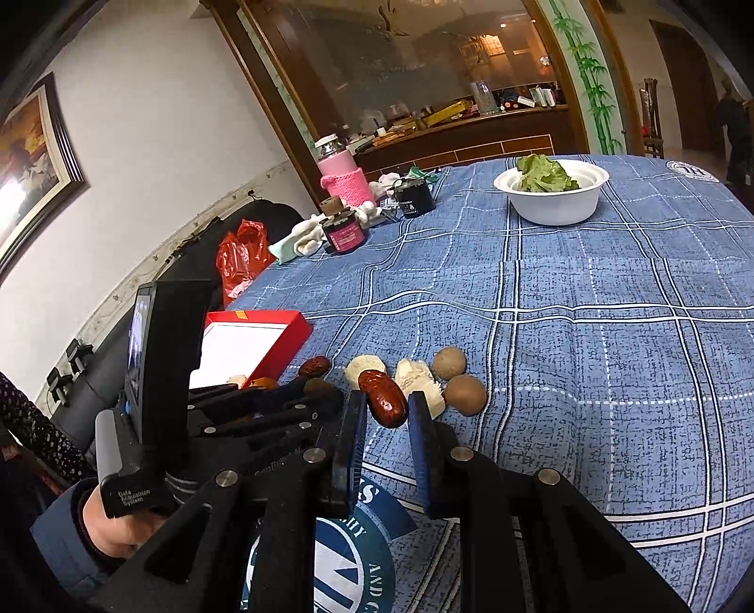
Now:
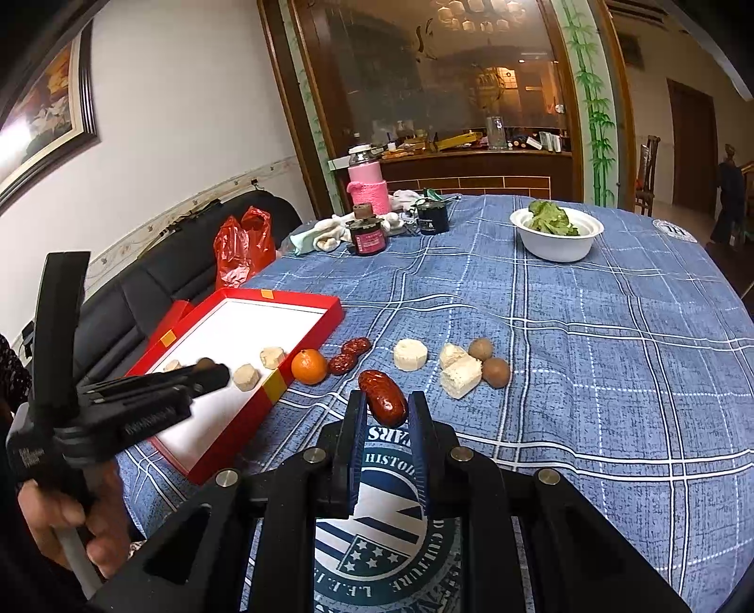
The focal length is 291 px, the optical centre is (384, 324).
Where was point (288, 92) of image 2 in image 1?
[268, 99]
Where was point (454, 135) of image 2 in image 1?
[442, 108]
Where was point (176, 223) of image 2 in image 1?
[180, 248]
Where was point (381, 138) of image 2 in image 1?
[370, 125]
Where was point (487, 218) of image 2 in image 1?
[477, 187]
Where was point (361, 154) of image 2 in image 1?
[328, 146]
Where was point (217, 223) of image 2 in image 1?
[218, 241]
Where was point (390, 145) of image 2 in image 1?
[380, 130]
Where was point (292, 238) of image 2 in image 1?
[271, 248]
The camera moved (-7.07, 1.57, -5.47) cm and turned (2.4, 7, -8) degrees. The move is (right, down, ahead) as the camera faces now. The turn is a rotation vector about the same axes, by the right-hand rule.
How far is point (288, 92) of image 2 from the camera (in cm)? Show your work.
Match in image 1: (268, 99)
Lens distortion: too large to triangulate
Depth: about 124.7 cm
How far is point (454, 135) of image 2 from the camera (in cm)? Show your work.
Match in image 1: (442, 108)
Lens distortion: too large to triangulate
Depth: about 116.0 cm
